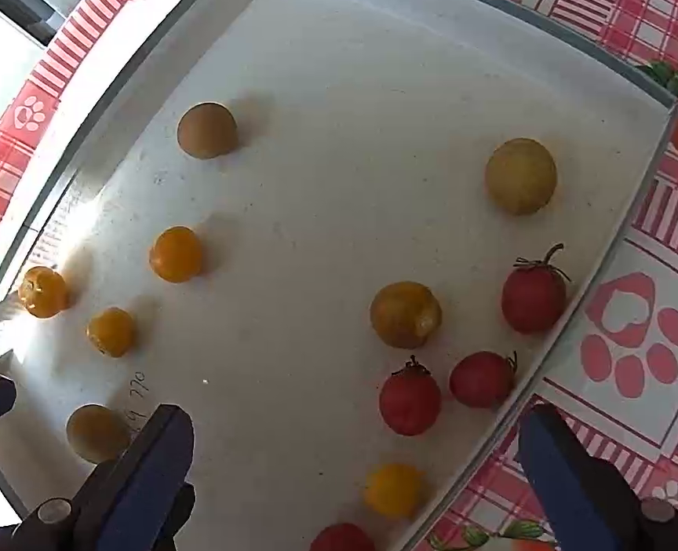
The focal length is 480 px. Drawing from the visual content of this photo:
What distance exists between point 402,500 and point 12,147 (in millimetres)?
238

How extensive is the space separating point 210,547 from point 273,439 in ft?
0.187

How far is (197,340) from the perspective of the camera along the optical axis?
0.187 metres

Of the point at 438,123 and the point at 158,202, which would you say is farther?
the point at 158,202

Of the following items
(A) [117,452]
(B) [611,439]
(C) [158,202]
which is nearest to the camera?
(B) [611,439]

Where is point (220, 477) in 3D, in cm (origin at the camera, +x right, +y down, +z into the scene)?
(-4.7, 7.9, 17.4)

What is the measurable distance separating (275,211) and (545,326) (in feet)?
0.363

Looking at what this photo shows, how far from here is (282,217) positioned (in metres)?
0.189

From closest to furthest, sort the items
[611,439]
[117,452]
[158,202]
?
[611,439] < [117,452] < [158,202]

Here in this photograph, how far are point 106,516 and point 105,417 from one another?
12.4cm

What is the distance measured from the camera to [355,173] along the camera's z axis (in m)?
0.185

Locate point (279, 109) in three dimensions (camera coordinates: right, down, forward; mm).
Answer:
(-26, -72, 201)

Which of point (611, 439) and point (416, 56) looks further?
point (416, 56)

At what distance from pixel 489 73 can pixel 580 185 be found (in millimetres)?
60

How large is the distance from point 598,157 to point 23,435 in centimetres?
29.7

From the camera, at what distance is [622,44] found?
17.1cm

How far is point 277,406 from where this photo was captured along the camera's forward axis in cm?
17.4

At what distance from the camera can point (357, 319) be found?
173 mm

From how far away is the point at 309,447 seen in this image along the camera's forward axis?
168mm

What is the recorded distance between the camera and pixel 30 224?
0.625ft

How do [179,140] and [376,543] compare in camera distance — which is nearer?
[376,543]

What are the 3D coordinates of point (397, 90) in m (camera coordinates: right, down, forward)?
(0.024, -0.077, 0.189)

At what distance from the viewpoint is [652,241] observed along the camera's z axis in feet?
0.504
